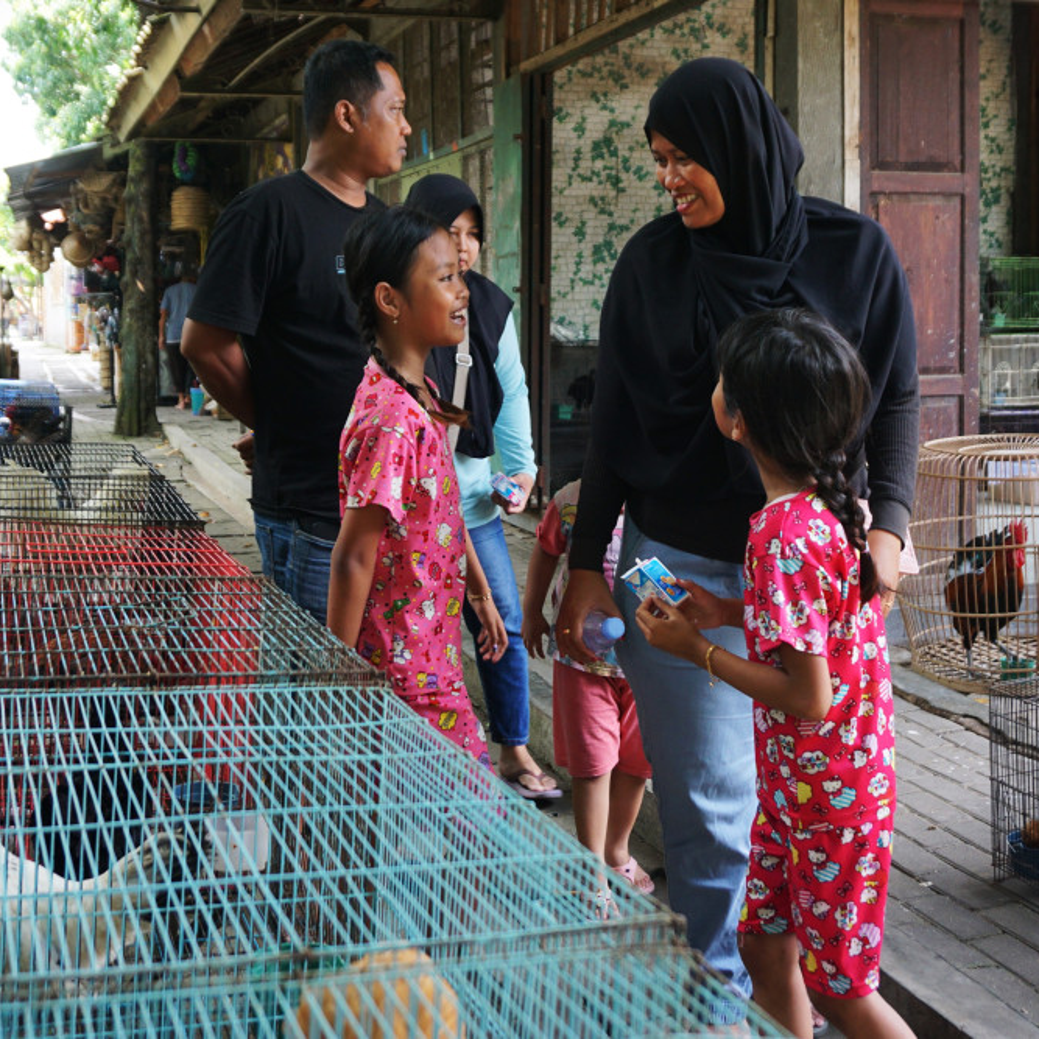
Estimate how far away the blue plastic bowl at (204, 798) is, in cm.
187.0
